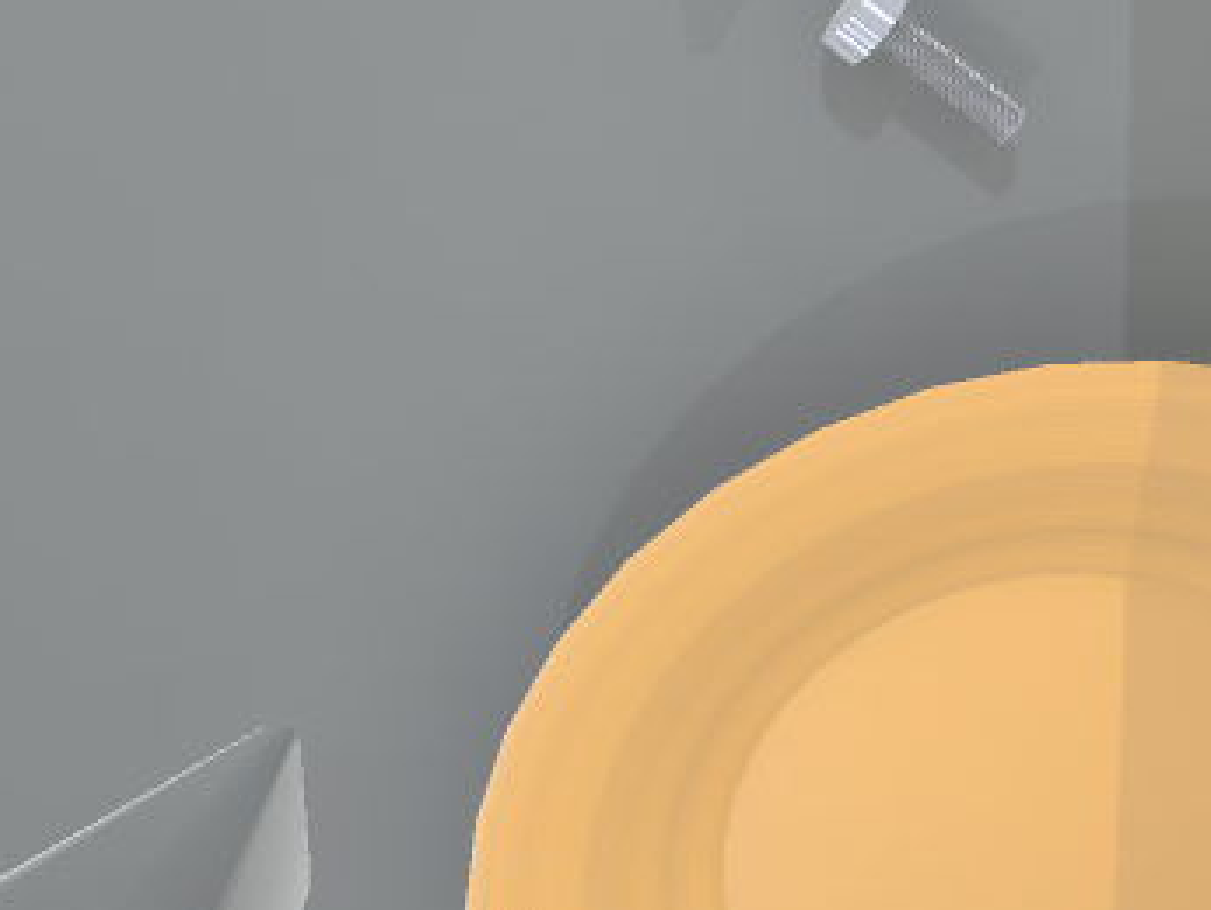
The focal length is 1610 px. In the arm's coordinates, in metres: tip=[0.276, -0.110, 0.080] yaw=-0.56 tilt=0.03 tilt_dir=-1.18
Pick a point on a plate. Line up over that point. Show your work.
Plate: at (1027, 768)
Spot straight below the gripper: (755, 524)
Offset right in the picture ≈ 0.043 m
Offset up in the picture ≈ -0.045 m
Picture right, in the arm's axes = (cos(yaw), sin(yaw)) = (cos(-0.56), sin(-0.56)) = (0.847, -0.531)
Picture up, in the arm's axes = (-sin(yaw), cos(yaw)) = (0.531, 0.847)
Move = offset right × picture right + offset up × picture up = 0.043 × (0.847, -0.531) + (-0.045) × (0.531, 0.847) = (0.013, -0.061) m
Target = tip + move = (0.276, -0.110) + (0.013, -0.061) = (0.289, -0.171) m
Distance to move = √(0.013² + (-0.061)²) = 0.062 m
Already lined up (within 0.02 m)? 0.062 ≥ 0.02, so no
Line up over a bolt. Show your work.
Bolt: at (915, 47)
Spot straight below the gripper: (755, 524)
Offset right in the picture ≈ 0.019 m
Offset up in the picture ≈ 0.059 m
Picture right, in the arm's axes = (cos(yaw), sin(yaw)) = (cos(-0.56), sin(-0.56)) = (0.847, -0.531)
Picture up, in the arm's axes = (-sin(yaw), cos(yaw)) = (0.531, 0.847)
Move = offset right × picture right + offset up × picture up = 0.019 × (0.847, -0.531) + 0.059 × (0.531, 0.847) = (0.047, 0.040) m
Target = tip + move = (0.276, -0.110) + (0.047, 0.040) = (0.323, -0.070) m
Distance to move = √(0.047² + 0.040²) = 0.062 m
Already lined up (within 0.02 m)? 0.062 ≥ 0.02, so no
